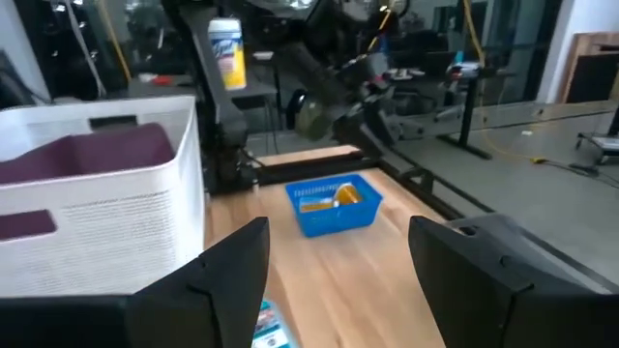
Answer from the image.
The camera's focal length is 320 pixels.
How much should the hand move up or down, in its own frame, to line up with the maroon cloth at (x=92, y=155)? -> Down 2.3in.
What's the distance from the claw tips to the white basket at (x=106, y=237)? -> Approximately 11.1in.
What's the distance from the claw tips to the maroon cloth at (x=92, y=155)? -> Approximately 16.2in.
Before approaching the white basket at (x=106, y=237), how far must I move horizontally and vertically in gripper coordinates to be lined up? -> Left 8.2in, then down 4.0in.
